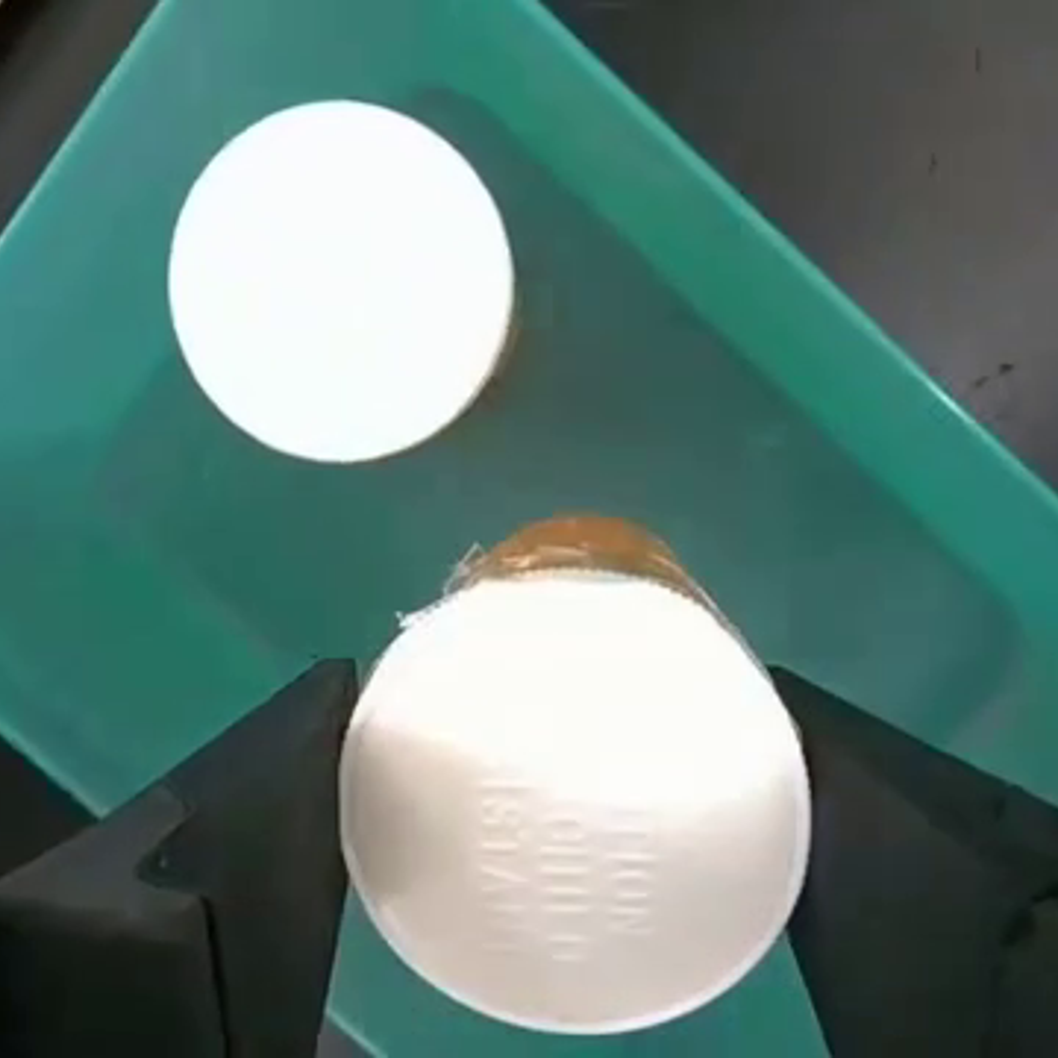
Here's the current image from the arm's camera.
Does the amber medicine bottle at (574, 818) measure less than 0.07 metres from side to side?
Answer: yes
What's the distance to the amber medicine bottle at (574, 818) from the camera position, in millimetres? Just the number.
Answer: 86
